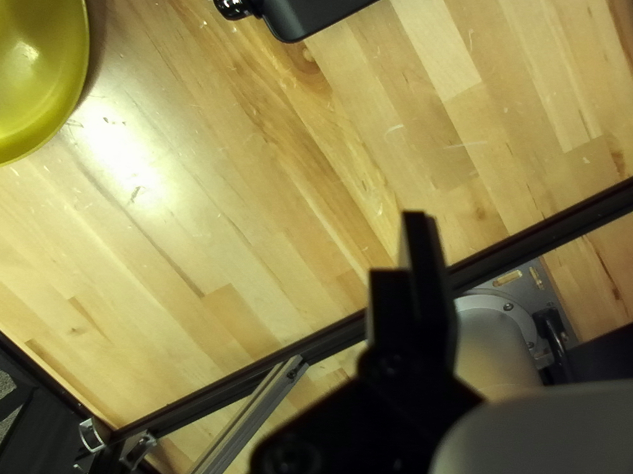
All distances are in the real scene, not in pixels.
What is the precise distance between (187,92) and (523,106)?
271 millimetres

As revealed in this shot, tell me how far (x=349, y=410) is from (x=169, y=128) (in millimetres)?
472

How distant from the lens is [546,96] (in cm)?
52.9

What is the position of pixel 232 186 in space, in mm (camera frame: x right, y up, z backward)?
(-72, 43, -569)

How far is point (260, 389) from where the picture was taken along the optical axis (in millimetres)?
627

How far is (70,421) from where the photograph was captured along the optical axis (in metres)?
1.56

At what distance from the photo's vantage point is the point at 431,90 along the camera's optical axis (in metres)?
0.53

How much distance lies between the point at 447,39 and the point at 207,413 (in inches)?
16.94

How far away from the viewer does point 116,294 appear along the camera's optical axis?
2.053ft

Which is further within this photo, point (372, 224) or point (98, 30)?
point (372, 224)

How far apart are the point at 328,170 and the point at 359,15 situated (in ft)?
0.42

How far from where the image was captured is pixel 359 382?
102 millimetres

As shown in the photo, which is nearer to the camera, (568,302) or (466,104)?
(466,104)

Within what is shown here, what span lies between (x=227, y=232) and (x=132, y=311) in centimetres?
12.9

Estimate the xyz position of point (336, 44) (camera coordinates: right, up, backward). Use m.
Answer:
(0.016, 0.148, -0.508)

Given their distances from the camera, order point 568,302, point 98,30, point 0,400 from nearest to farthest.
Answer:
point 98,30
point 568,302
point 0,400

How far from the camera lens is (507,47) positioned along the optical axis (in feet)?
1.67

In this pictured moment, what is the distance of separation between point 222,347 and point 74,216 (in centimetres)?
18.9

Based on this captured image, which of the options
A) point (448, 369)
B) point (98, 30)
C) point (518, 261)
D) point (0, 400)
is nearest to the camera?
point (448, 369)

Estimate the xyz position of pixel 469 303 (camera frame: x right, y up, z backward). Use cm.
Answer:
(14.4, -6.2, -60.8)

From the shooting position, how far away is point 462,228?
592 mm

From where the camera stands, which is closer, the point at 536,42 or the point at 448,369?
the point at 448,369

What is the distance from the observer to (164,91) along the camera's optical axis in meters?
0.53
